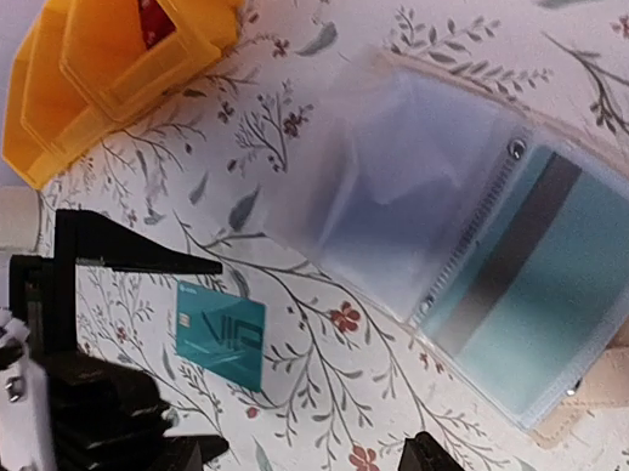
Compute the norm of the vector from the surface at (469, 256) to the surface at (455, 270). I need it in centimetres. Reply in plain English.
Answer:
0.8 centimeters
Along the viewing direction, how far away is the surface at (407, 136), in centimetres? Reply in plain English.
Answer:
Approximately 17.5 centimeters.
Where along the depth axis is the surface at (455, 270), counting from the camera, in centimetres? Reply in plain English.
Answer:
Looks like 15.8 centimeters.
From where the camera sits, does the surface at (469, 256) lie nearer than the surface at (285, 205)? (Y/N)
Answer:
Y.
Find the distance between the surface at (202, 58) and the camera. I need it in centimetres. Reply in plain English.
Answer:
It's about 21.9 centimeters away.
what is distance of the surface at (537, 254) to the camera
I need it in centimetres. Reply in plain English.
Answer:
The surface at (537, 254) sits about 13.8 centimeters away.
